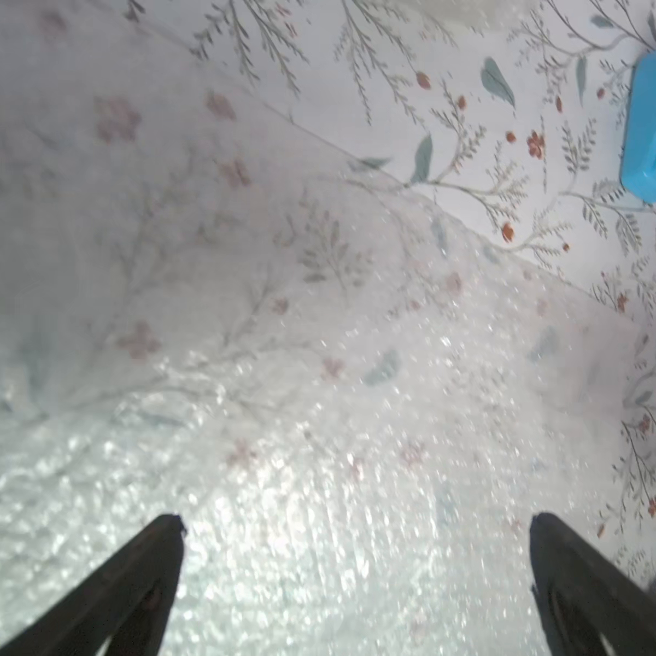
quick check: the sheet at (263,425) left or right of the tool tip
left
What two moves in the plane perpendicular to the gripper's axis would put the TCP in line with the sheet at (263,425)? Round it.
5 centimetres to the left, 2 centimetres down
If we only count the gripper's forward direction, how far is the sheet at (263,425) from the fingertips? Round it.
6 centimetres
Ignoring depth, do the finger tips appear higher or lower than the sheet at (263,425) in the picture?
lower
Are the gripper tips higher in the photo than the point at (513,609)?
yes
